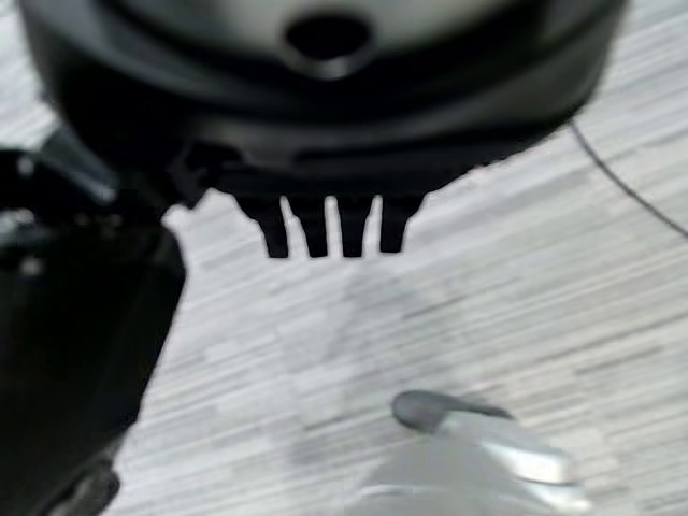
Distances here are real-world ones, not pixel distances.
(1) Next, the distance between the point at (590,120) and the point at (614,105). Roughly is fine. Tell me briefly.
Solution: About 5 cm apart.
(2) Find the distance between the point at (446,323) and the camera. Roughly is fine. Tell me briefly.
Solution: Looks like 58 cm.
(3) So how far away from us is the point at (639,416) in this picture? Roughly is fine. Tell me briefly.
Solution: Depth: 52 cm.
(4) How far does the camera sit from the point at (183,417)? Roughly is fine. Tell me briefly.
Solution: Approximately 70 cm.
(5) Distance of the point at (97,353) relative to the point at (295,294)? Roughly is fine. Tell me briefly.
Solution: Around 59 cm.
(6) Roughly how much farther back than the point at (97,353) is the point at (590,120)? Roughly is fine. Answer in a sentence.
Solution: My estimate is 50 cm.
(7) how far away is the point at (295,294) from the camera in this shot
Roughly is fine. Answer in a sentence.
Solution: The point at (295,294) sits about 66 cm away.
